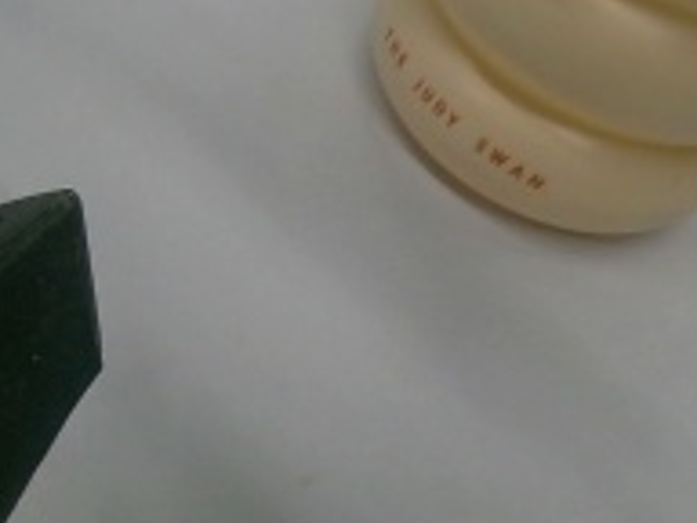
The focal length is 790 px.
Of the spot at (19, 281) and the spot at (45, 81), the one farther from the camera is the spot at (45, 81).
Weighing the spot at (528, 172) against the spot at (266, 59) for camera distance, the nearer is the spot at (528, 172).
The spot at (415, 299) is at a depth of 16.9 centimetres.
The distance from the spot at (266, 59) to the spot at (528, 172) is 7.4 centimetres.
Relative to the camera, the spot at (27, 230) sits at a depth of 7.9 centimetres.
